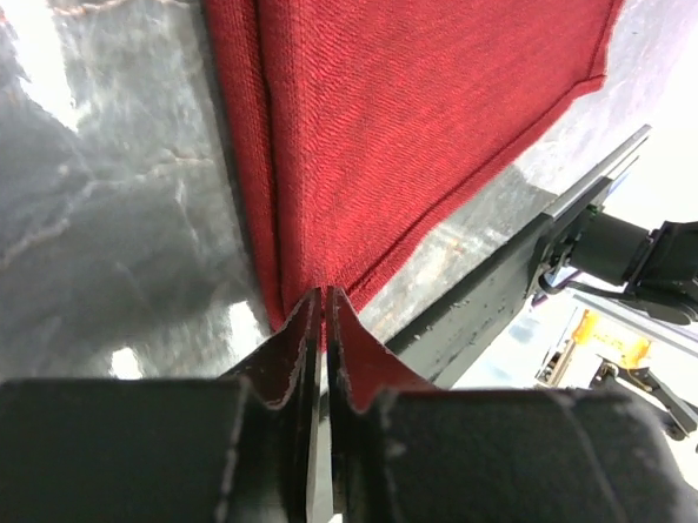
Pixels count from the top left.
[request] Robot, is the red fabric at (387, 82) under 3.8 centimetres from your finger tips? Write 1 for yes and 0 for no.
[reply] 0
